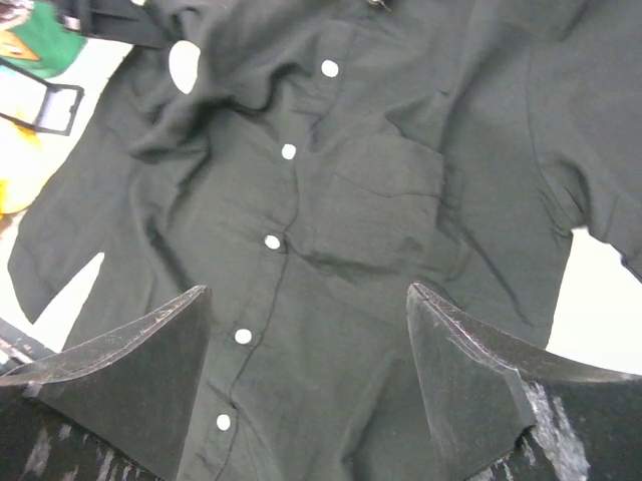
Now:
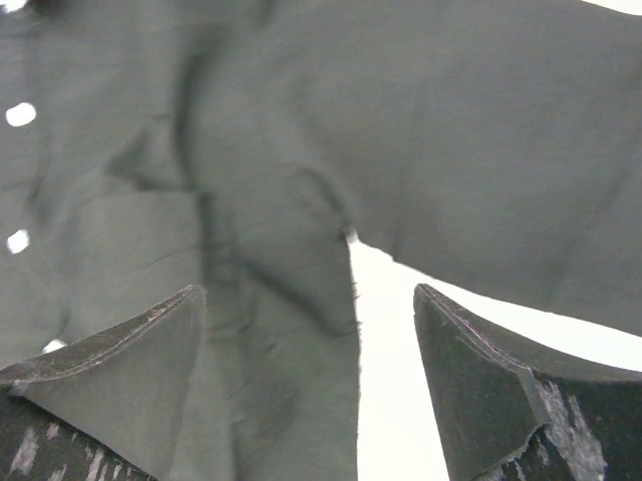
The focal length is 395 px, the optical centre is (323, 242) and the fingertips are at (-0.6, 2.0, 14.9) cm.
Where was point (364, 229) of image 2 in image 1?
[600, 230]
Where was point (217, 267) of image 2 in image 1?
[445, 220]
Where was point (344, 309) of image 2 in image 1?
[544, 300]
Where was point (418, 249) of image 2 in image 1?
out of view
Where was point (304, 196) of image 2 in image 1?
[545, 188]
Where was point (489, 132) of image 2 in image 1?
out of view
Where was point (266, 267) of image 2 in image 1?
[480, 240]
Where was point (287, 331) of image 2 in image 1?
[483, 298]
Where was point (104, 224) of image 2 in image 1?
[363, 155]
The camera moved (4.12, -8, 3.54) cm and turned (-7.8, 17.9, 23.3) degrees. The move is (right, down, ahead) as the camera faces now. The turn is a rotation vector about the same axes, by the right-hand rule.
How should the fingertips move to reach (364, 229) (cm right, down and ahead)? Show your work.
In image 1: (600, 230)
Lens distortion: small
Corrected for the turn = (600, 230) rotated by (7.8, -17.9, -23.3) degrees = (419, 108)
Disparity in y = 108 - 229 = -121 px
Pixels from centre = 108 - 242 = -134 px
Depth = (focal length * move down - pixels from centre * move ahead) / disparity = (395 * (-8) - (-134) * 3.54) / (-121) = (-3160 - (-474.36)) / (-121) = -2685.64 / (-121) = 22.2 cm
Right of the camera = (x - centre x) * depth / focal length = (364 - 323) * 22.2 / 395 = 2.3 cm
Down from the camera = (y - centre y) * depth / focal length = (229 - 242) * 22.2 / 395 = -0.7 cm
Offset = (right, down, depth) - fingertips = (2.3, -0.7, 22.2) - (-0.6, 2.0, 14.9) = (2.9, -2.7, 7.3) cm
Is that point where the fingertips would close? no
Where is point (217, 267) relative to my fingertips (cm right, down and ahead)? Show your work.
In image 1: (445, 220)
Lens distortion: small
Corrected for the turn = (445, 220) rotated by (7.8, -17.9, -23.3) degrees = (293, 147)
Disparity in y = 147 - 267 = -120 px
Pixels from centre = 147 - 242 = -95 px
Depth = (focal length * move down - pixels from centre * move ahead) / disparity = (395 * (-8) - (-95) * 3.54) / (-120) = (-3160 - (-336.3)) / (-120) = -2823.7 / (-120) = 23.5 cm
Right of the camera = (x - centre x) * depth / focal length = (217 - 323) * 23.5 / 395 = -6.3 cm
Down from the camera = (y - centre y) * depth / focal length = (267 - 242) * 23.5 / 395 = 1.5 cm
Offset = (right, down, depth) - fingertips = (-6.3, 1.5, 23.5) - (-0.6, 2.0, 14.9) = (-5.7, -0.5, 8.6) cm
Is that point where the fingertips would close? no
